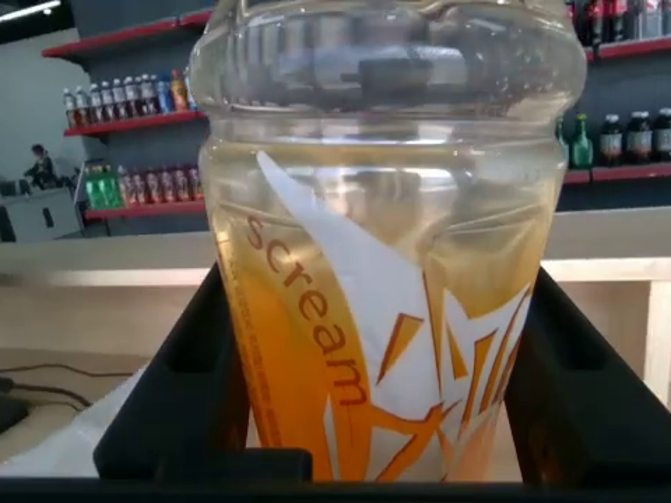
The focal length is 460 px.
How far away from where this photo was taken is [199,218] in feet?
6.899

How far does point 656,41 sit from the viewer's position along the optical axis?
140.0cm

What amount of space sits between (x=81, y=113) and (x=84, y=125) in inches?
1.76

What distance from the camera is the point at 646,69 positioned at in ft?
5.122

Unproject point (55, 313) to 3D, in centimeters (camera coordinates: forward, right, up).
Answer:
(61.8, -37.7, -8.5)

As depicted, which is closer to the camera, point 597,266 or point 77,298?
point 597,266

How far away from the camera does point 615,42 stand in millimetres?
1448

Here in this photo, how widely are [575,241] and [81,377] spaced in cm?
56.3

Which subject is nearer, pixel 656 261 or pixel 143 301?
pixel 656 261

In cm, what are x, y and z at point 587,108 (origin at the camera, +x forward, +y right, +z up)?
(166.7, 93.2, 52.7)

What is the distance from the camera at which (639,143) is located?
149.5cm

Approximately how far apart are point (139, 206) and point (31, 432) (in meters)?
1.623

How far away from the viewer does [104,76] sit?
2.113 m

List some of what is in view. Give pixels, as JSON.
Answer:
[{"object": "orange drink bottle", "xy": [380, 280]}]

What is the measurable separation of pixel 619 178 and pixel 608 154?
0.494ft

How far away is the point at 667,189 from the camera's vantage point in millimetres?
1611

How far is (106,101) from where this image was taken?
1861 mm

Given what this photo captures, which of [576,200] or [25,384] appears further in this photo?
[576,200]
